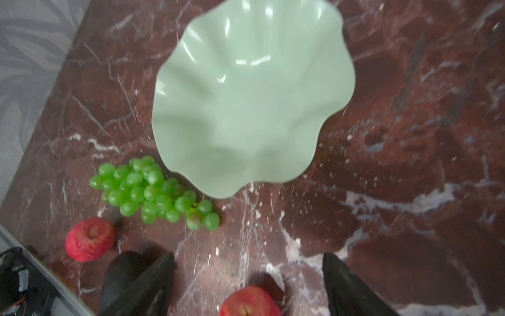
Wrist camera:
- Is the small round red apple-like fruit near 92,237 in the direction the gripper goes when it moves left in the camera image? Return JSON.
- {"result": "yes"}
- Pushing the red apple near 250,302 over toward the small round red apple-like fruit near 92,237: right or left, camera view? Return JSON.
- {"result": "left"}
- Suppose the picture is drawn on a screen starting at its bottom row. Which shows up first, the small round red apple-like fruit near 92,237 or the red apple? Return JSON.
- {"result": "the red apple"}
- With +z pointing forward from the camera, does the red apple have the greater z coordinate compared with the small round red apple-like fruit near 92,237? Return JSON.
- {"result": "no"}
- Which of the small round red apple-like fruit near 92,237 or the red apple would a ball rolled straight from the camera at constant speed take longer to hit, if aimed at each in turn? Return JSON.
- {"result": "the small round red apple-like fruit"}
